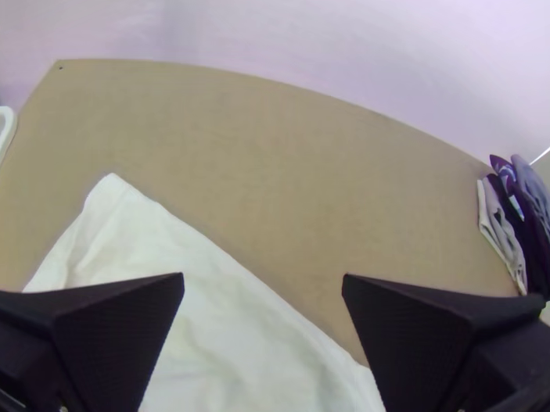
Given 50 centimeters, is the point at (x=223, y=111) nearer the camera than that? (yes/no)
Yes

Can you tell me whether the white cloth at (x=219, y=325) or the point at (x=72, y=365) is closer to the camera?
The nearer one is the point at (x=72, y=365).

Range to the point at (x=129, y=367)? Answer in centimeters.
6.1 centimeters, roughly.

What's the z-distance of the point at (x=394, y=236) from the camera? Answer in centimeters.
Approximately 34.7 centimeters.

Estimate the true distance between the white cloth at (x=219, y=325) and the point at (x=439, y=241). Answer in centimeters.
Somewhere around 35.5 centimeters.

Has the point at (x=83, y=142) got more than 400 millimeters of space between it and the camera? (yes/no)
No

